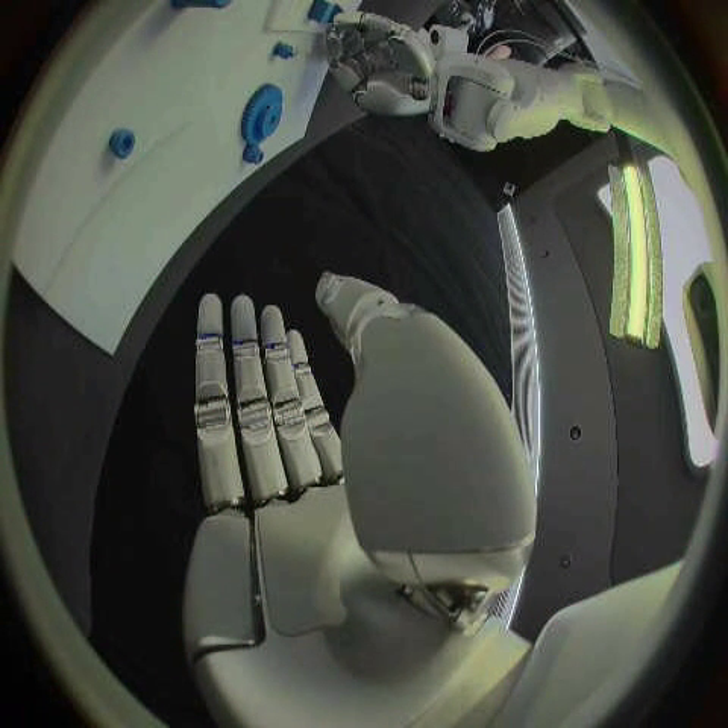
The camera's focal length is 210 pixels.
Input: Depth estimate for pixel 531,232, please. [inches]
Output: About 64.7in.
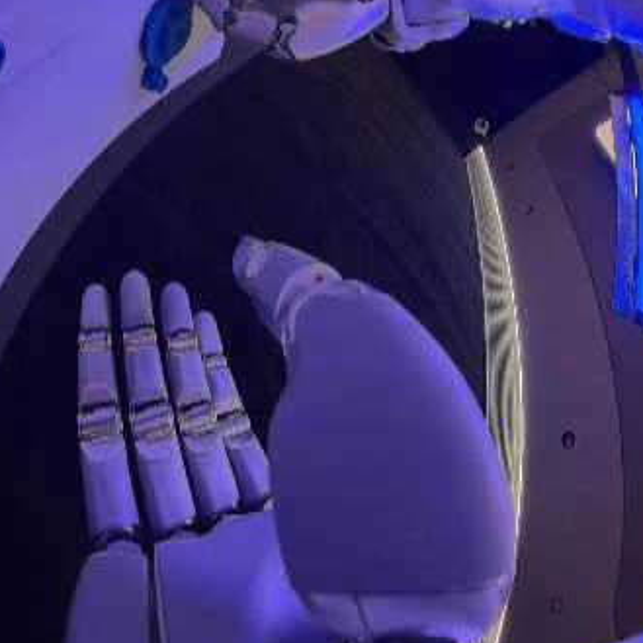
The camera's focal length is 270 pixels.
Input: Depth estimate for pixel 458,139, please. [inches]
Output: About 95.1in.
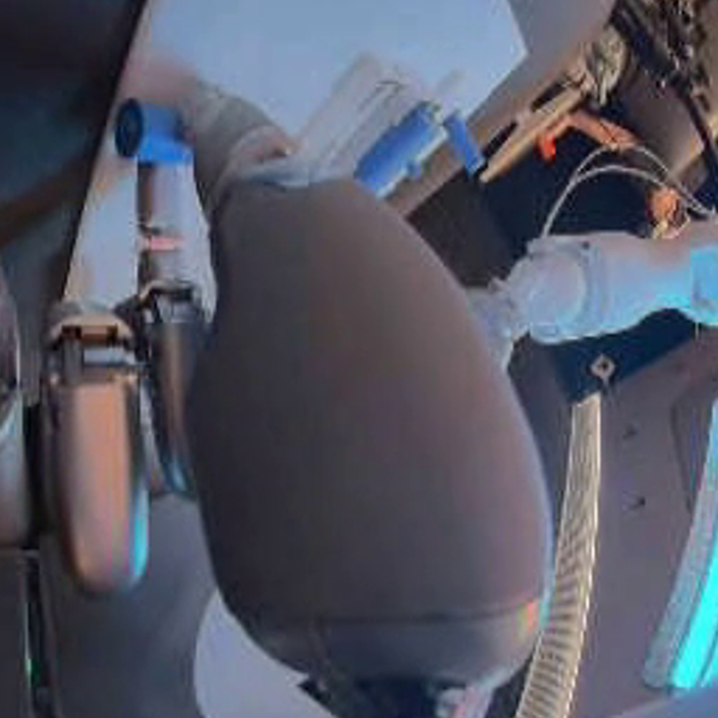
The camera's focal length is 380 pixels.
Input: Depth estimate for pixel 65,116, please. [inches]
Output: About 2.8in.
